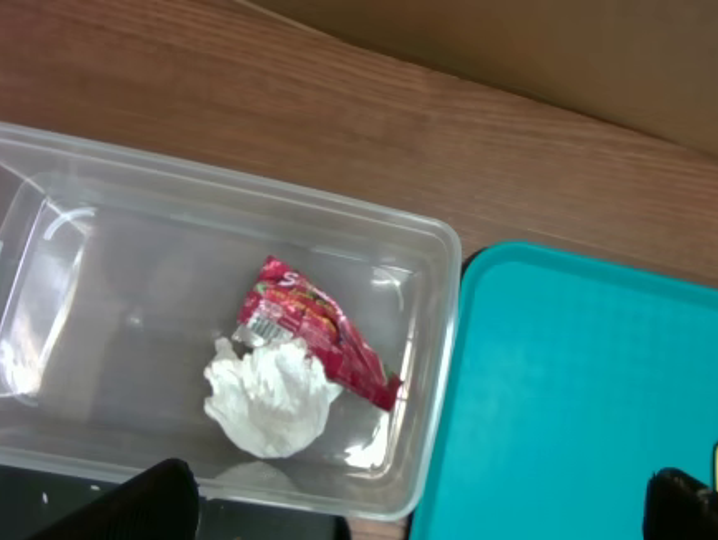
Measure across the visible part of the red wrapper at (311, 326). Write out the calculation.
Actual span ≈ 10.7 cm
Edge pixels: (249, 295), (379, 360)
Span in pixels = √((379 - 249)² + (360 - 295)²) = 145 px
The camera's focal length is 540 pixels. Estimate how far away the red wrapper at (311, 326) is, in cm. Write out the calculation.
Distance = focal length · actual span / span in pixels = 540 · 10.7 / 145 = 39.8 cm
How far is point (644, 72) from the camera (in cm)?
41.7
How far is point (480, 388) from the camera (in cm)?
43.3
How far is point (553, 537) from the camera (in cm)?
42.3
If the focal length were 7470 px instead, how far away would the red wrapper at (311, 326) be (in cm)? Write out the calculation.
Distance = focal length · actual span / span in pixels = 7470 · 10.7 / 145 = 551.2 cm
